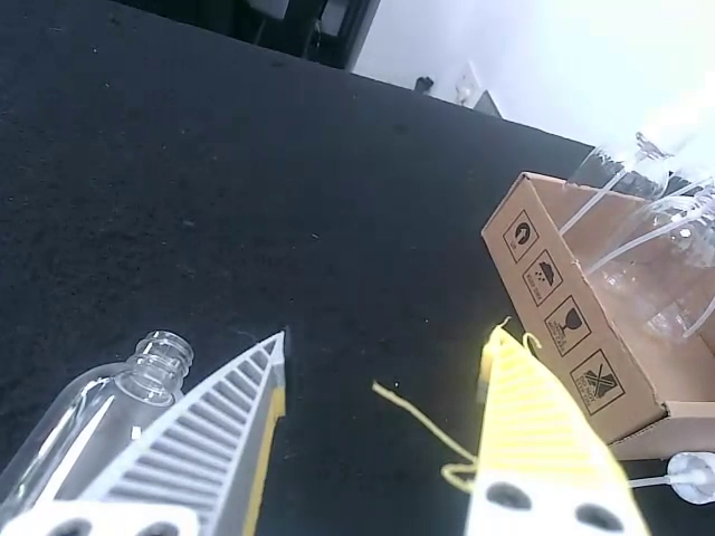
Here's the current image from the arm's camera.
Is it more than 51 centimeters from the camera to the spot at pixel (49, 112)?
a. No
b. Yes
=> a
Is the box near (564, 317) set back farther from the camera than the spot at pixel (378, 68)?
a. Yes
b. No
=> b
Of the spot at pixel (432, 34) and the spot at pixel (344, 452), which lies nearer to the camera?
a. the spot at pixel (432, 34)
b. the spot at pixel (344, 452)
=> b
